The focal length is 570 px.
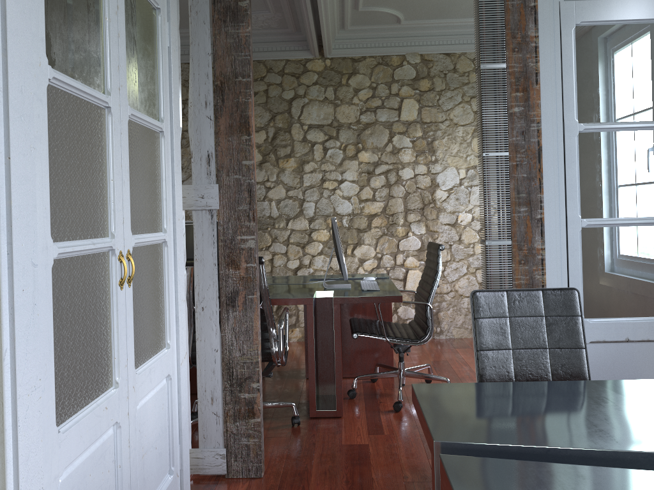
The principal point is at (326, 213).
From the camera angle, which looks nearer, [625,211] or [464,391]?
[464,391]

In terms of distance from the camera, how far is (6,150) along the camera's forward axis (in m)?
1.17

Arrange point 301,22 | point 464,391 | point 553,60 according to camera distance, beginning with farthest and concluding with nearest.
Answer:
point 301,22
point 553,60
point 464,391

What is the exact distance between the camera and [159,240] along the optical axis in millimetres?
2138

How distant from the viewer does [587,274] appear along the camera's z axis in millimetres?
2553

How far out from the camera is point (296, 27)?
5.28 meters

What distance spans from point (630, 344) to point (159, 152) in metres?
2.21

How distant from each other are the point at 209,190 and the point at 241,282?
46 cm

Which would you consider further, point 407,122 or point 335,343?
point 407,122

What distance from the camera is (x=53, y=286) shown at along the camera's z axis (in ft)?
4.52

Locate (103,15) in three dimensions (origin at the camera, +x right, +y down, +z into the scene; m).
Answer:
(-0.68, -0.60, 1.72)

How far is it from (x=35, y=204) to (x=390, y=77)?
4.64 meters

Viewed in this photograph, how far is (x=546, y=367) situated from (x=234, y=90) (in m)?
1.81

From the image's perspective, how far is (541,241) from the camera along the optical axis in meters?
2.54

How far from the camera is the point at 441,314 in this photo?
5.50m

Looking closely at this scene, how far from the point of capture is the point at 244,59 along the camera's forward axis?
268cm

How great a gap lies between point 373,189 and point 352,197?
219 mm

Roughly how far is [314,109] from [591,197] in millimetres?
3400

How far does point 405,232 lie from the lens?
5510mm

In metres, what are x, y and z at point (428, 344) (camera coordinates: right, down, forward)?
(0.95, 1.22, 5.26)

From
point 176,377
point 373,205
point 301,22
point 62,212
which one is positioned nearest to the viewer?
point 62,212

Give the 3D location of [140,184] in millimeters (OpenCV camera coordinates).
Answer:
(-655, -101, 1990)

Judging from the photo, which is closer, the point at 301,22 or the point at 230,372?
the point at 230,372
